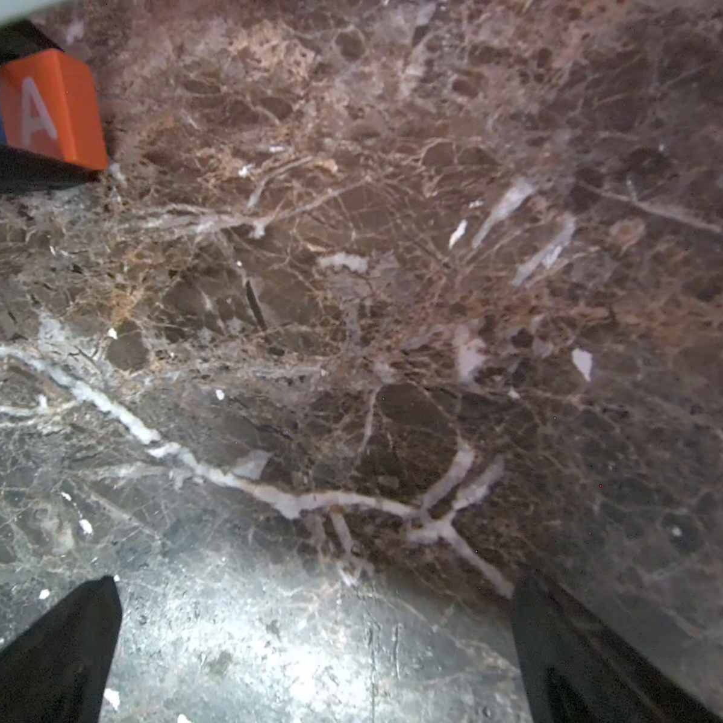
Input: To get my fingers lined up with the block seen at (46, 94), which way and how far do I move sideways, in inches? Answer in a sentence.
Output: The lateral shift required before the jaws line up with the block seen at (46, 94) is 3.3 in left.
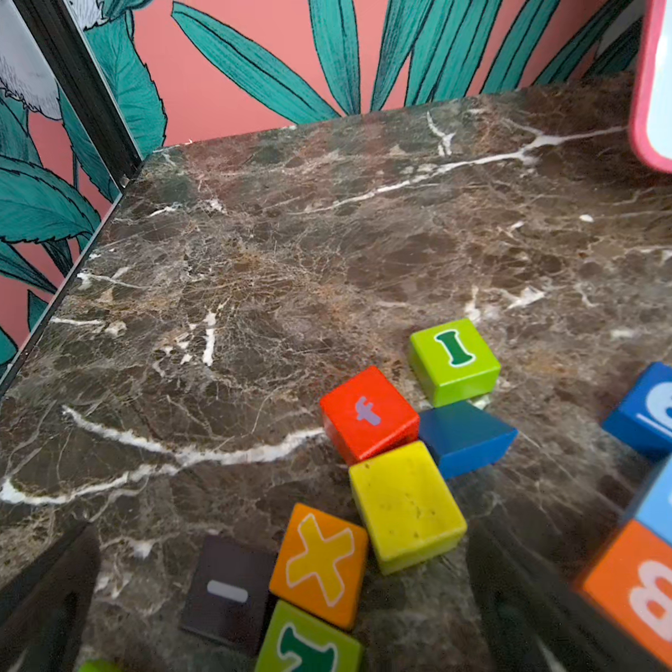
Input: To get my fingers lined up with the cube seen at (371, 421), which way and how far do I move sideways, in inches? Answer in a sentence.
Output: The lateral shift required before the jaws line up with the cube seen at (371, 421) is 1.4 in right.
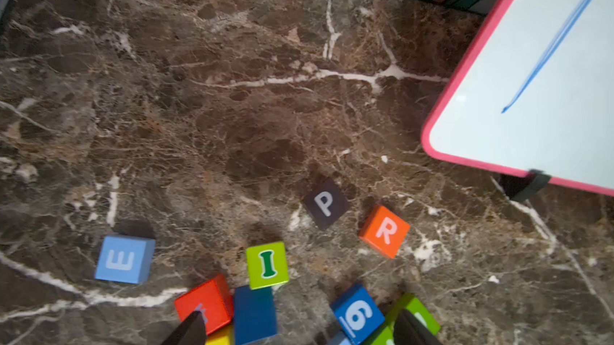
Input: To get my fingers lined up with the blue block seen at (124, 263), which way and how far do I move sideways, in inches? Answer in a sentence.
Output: The lateral shift required before the jaws line up with the blue block seen at (124, 263) is 5.0 in left.
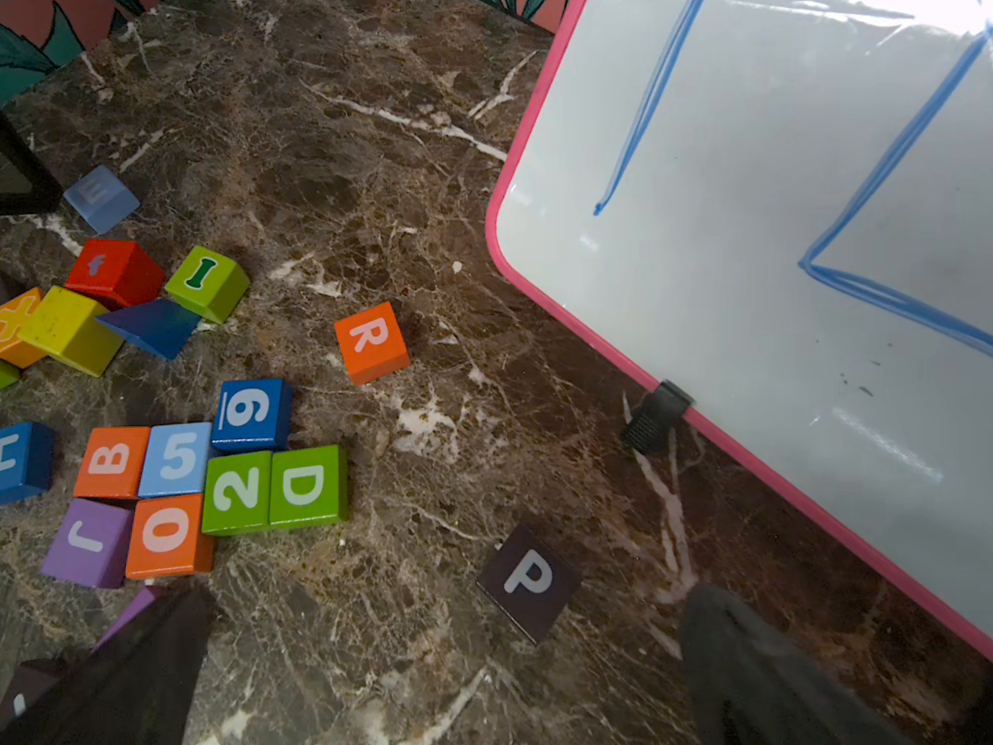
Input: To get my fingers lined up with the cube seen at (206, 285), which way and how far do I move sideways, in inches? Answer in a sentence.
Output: The lateral shift required before the jaws line up with the cube seen at (206, 285) is 4.7 in left.
